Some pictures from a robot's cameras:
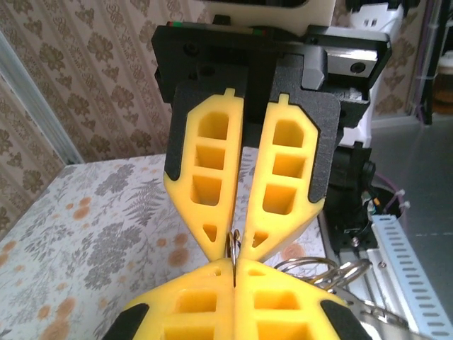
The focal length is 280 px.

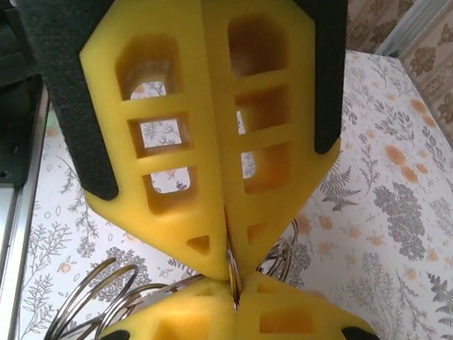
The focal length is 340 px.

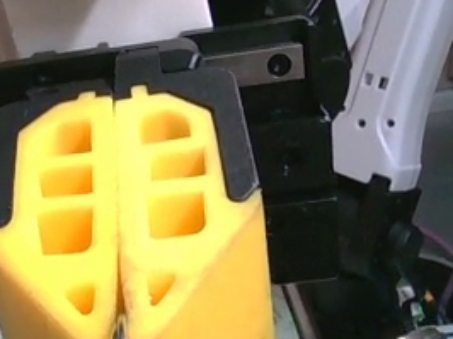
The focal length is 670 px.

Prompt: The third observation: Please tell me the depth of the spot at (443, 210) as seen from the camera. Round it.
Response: 0.67 m

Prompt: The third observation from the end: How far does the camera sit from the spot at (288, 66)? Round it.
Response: 0.10 m

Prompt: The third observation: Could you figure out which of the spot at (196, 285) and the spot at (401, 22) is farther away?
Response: the spot at (401, 22)

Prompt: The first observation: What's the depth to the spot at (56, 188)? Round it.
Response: 0.76 m

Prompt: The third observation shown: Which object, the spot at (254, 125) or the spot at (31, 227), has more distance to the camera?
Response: the spot at (254, 125)

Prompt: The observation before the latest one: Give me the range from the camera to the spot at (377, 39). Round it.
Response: 0.82 m

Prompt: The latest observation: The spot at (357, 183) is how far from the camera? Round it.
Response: 0.47 m

